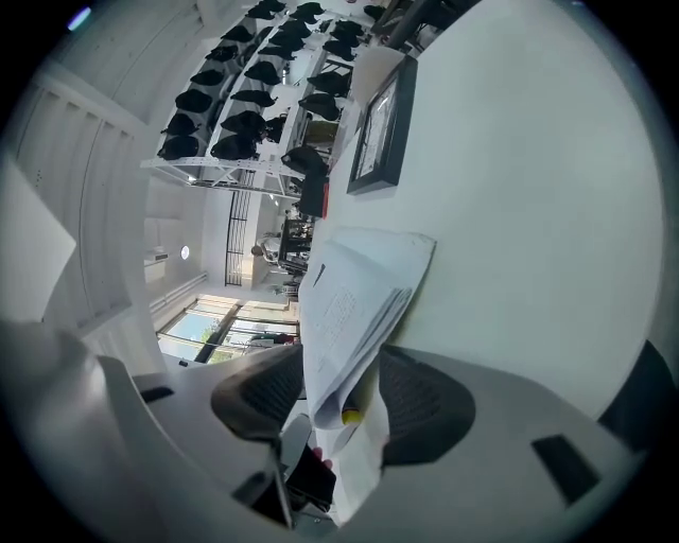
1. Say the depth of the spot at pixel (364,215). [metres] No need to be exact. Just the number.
0.2
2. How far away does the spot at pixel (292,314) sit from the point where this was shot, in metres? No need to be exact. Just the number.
5.2
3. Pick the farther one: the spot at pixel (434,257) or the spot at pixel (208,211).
spot at pixel (208,211)
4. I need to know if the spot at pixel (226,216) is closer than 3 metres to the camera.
No
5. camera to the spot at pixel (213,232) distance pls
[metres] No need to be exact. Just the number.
5.1
